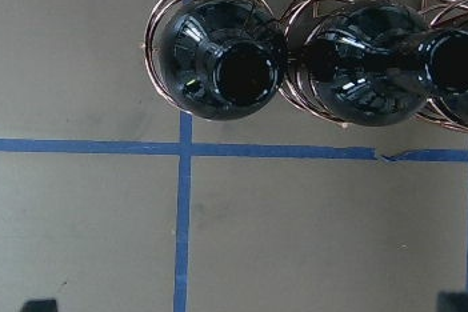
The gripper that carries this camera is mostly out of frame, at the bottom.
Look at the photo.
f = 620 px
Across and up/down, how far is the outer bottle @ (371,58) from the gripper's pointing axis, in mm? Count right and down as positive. +77, -52
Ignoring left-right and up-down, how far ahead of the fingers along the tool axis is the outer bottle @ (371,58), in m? 0.165
